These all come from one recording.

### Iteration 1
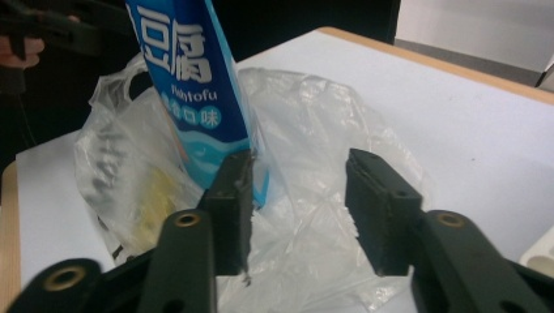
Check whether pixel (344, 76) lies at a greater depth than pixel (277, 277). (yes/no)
Yes

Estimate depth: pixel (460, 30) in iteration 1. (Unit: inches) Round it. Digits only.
58

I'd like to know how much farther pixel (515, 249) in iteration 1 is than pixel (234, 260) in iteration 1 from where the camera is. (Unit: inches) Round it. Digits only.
5


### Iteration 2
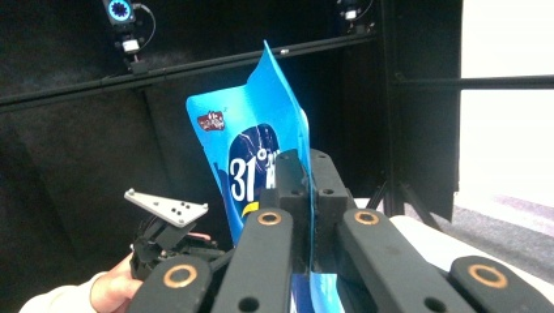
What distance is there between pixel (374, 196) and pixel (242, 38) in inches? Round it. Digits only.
40

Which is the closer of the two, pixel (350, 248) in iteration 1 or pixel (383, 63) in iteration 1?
pixel (350, 248) in iteration 1

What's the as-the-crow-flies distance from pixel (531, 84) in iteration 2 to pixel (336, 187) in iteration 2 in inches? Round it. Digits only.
45

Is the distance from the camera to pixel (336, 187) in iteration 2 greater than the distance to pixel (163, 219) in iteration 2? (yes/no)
No

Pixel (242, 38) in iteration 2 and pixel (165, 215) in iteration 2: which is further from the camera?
pixel (242, 38) in iteration 2

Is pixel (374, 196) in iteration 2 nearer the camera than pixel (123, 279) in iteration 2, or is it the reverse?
pixel (123, 279) in iteration 2

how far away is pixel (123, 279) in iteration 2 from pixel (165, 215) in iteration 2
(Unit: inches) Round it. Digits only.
3

